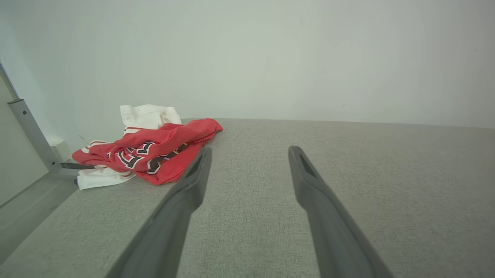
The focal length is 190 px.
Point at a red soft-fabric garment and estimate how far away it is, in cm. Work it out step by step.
Pixel: (155, 153)
Edge pixels: (144, 129), (157, 184)
Span in pixels = √((157 - 144)² + (184 - 129)²) = 57 px
Physical span ≈ 8.7 cm
Depth = focal length · physical span / span in pixels = 190 · 8.7 / 57 = 29.0 cm
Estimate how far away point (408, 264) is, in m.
0.187
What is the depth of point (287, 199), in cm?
25.5
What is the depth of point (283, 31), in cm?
55.4
